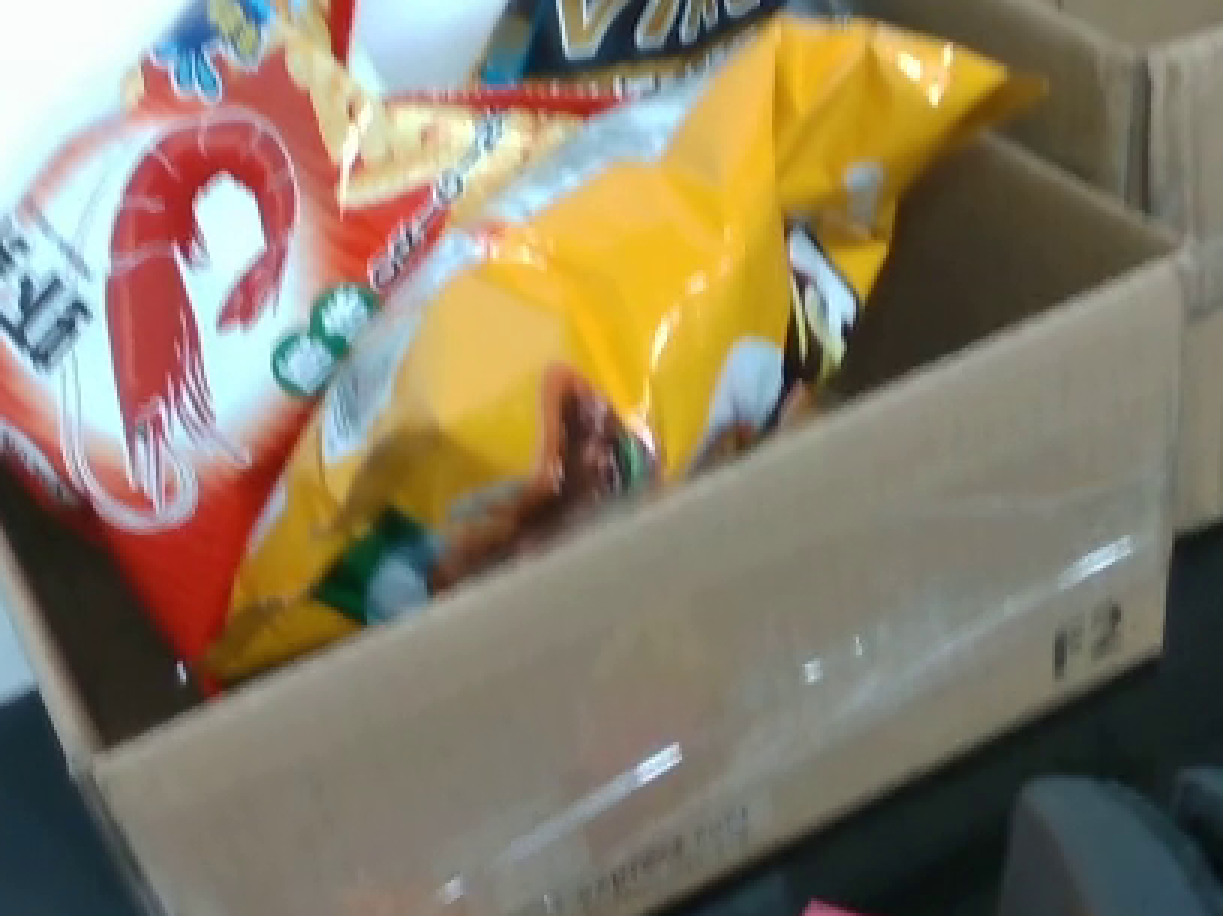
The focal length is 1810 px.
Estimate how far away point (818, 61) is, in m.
0.44
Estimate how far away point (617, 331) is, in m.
0.41
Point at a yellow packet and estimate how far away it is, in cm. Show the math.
Location: (623, 319)
Edge pixels: (234, 584), (989, 64)
Span in pixels = sqrt((989 - 234)^2 + (584 - 64)^2) = 917 px
Real span ≈ 22.8 cm
Depth = focal length * real span / span in pixels = 1810 * 22.8 / 917 = 45.0 cm
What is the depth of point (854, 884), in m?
0.51
